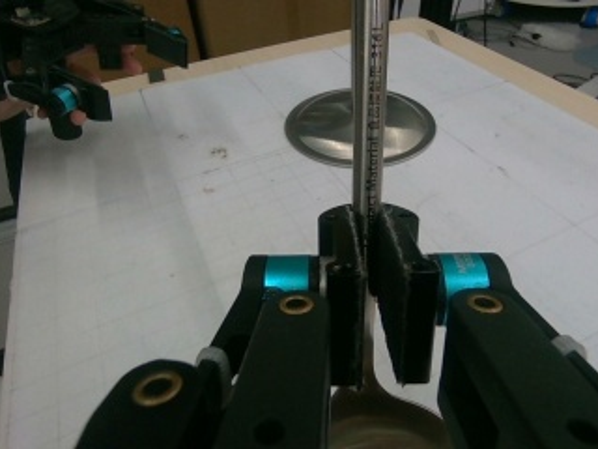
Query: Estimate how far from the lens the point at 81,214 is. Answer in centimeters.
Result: The range from the camera to the point at 81,214 is 33.3 centimeters.
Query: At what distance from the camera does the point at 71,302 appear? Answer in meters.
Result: Relative to the camera, the point at 71,302 sits at a depth of 0.270 meters.
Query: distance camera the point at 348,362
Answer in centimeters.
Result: The distance between the lens and the point at 348,362 is 8.1 centimeters.
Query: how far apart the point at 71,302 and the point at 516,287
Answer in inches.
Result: The real-world distance between the point at 71,302 and the point at 516,287 is approximately 11.2 inches.
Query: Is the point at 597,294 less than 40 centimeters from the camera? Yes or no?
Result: Yes.
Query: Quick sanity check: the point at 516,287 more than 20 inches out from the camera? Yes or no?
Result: No.
